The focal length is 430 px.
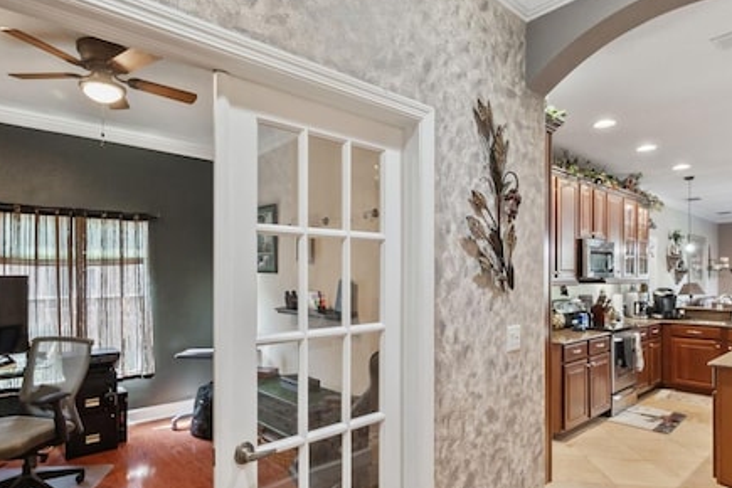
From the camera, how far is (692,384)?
18.8 ft

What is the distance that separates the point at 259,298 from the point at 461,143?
1.11m

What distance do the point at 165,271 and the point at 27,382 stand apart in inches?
70.7

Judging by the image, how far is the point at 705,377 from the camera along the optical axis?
18.4ft

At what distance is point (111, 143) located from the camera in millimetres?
4069

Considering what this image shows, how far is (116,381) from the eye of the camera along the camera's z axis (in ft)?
11.7

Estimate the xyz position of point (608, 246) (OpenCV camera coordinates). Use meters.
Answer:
(2.65, 0.05, 5.06)

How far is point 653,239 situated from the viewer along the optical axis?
7.32 m

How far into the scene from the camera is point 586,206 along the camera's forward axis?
16.1 ft

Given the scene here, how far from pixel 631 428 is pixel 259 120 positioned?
4782 millimetres

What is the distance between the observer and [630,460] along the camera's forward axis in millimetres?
3592

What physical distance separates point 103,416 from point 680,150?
248 inches

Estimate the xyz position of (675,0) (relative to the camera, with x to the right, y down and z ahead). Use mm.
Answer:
(1247, -980, 1973)

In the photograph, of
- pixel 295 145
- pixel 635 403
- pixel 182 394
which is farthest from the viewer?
pixel 635 403

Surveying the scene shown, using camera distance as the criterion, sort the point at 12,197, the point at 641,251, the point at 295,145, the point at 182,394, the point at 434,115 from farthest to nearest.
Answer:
the point at 641,251, the point at 182,394, the point at 12,197, the point at 434,115, the point at 295,145

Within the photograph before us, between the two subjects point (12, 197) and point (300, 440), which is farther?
point (12, 197)

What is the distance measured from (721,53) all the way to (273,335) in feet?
10.8

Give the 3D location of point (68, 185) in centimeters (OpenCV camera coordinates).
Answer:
(-272, -52, 378)

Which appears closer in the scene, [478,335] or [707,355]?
[478,335]

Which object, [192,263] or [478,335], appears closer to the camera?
[478,335]

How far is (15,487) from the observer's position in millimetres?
2429

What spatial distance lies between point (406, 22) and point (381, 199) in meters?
0.66

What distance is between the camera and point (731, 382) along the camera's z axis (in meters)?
2.99
